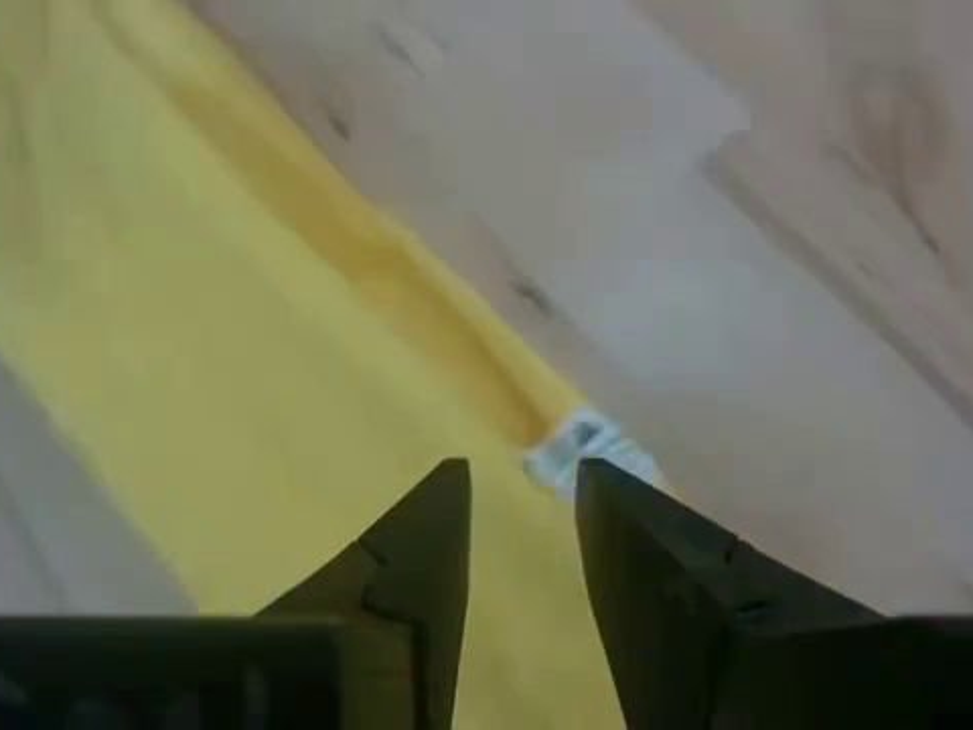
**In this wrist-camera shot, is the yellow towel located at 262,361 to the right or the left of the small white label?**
left

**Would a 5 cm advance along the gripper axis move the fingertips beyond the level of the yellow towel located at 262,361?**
no

